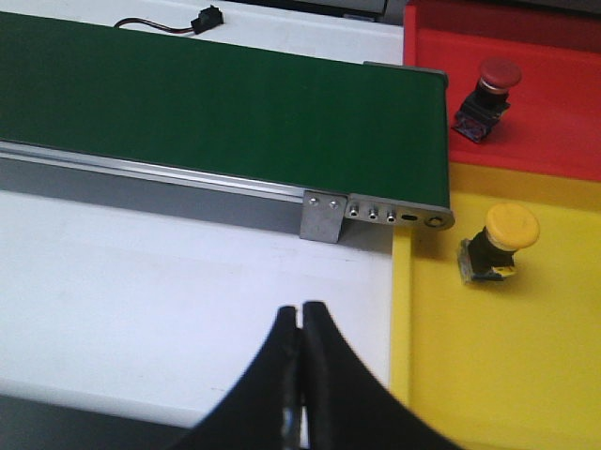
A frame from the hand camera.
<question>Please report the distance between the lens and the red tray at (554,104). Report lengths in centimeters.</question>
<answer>50.9 cm</answer>
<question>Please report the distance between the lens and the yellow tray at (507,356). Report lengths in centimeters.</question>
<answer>35.3 cm</answer>
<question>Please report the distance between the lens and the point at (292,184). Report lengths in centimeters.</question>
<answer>34.8 cm</answer>
